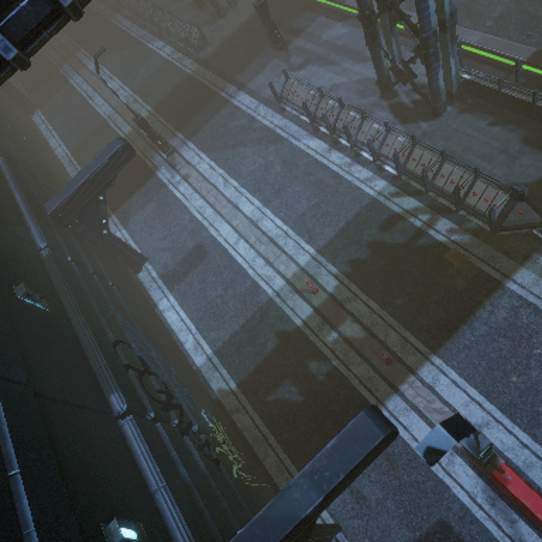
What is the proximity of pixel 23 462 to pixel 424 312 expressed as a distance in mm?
11029

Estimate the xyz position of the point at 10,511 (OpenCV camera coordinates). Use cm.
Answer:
(-290, 265, 507)

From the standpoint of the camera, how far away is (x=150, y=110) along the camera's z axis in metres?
23.7

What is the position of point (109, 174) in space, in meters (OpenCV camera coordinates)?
(-5.63, -3.40, 15.24)

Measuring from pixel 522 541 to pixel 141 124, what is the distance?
1908cm

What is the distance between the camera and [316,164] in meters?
17.6

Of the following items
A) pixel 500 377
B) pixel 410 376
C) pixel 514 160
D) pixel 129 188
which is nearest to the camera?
pixel 500 377

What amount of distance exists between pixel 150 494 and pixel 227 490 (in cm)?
260

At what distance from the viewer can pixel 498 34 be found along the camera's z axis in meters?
18.1

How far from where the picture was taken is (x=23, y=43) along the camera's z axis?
7.53 m

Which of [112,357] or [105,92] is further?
[105,92]

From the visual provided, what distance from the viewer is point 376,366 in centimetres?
1351

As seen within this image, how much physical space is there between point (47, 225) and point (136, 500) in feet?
31.4

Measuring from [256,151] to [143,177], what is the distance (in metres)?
6.08

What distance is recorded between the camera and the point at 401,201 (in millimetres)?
15451

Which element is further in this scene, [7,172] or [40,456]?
[7,172]

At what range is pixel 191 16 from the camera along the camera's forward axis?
26.3 metres

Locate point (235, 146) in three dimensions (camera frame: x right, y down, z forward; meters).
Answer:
(-1.65, -5.66, 19.87)

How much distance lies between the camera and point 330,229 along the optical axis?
1608 cm

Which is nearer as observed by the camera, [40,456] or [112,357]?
[40,456]

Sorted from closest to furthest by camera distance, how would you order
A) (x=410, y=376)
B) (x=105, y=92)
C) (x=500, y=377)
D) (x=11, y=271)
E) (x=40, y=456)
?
(x=40, y=456) < (x=11, y=271) < (x=500, y=377) < (x=410, y=376) < (x=105, y=92)

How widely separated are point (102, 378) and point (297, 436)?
6.36 meters

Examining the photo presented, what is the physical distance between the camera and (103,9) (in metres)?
31.7
